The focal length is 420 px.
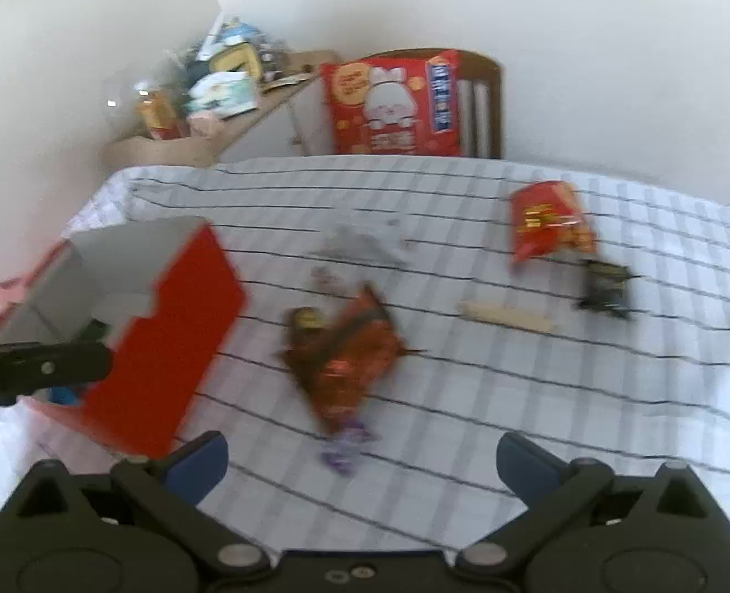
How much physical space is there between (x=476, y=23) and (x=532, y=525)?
1.127m

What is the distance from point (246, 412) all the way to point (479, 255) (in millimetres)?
263

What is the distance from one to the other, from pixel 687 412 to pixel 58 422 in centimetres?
60.6

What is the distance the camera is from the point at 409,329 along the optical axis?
0.354 meters

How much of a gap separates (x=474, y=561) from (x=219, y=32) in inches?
50.57

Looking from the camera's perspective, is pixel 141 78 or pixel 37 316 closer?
pixel 37 316

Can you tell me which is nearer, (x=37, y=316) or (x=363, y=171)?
(x=37, y=316)

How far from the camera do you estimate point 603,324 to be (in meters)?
0.313

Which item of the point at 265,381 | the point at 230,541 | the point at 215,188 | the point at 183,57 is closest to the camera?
the point at 230,541

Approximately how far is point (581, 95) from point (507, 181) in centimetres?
68.6

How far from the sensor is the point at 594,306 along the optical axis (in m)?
0.307

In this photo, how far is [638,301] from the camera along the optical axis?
0.320 meters

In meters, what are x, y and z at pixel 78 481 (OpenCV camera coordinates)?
(-0.063, 0.038, 0.068)

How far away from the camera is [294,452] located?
294 mm

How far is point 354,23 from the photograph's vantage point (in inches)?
38.44

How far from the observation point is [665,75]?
73.6 centimetres

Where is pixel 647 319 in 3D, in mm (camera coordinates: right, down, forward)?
(249, 14, 304)

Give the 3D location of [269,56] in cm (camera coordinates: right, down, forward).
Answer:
(-26.3, -67.6, 100.0)

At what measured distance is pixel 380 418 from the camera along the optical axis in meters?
0.300

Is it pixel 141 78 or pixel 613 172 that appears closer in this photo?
pixel 141 78

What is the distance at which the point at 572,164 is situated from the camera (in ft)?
3.407

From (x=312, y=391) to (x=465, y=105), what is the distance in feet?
3.093

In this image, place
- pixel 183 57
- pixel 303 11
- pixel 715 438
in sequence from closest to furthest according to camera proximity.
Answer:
pixel 715 438 → pixel 183 57 → pixel 303 11
